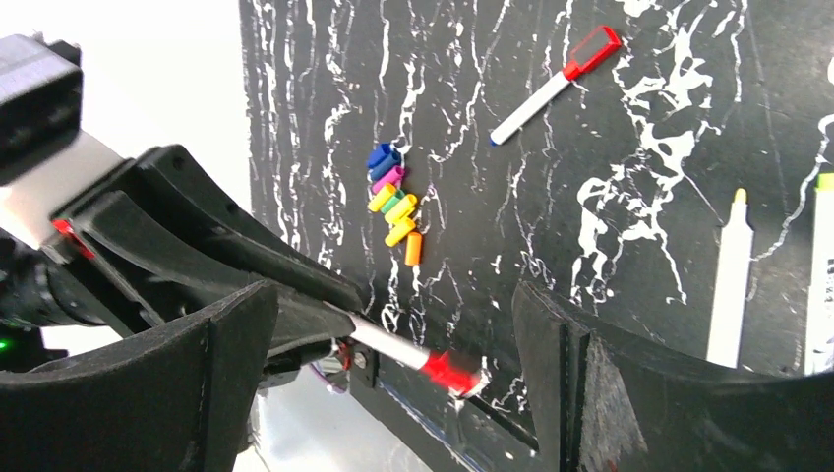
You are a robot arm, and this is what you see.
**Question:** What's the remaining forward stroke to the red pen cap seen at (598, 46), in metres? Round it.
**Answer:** 0.16

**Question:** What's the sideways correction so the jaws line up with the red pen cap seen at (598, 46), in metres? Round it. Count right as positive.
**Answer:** 0.11

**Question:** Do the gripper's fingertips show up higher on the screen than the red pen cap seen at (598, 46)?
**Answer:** no

